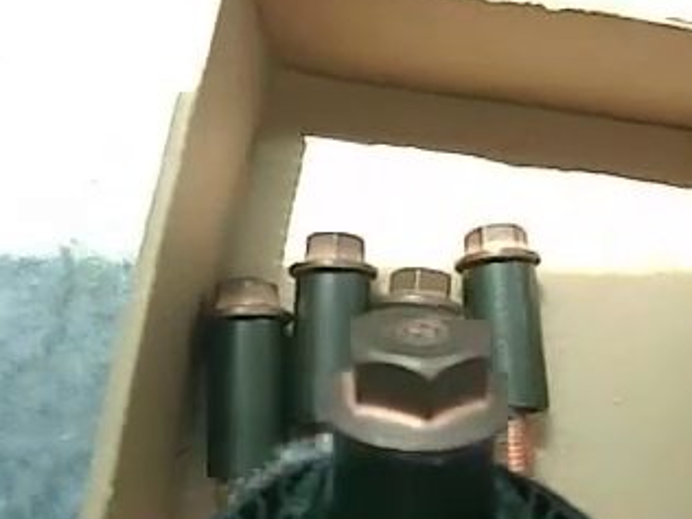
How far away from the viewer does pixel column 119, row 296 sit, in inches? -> 9.8 in
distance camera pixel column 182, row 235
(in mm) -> 208 mm
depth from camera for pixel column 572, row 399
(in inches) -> 9.3 in
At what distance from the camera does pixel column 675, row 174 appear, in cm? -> 25.1 cm
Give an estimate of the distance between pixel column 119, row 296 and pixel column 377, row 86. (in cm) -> 8.4 cm
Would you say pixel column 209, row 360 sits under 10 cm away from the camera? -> No
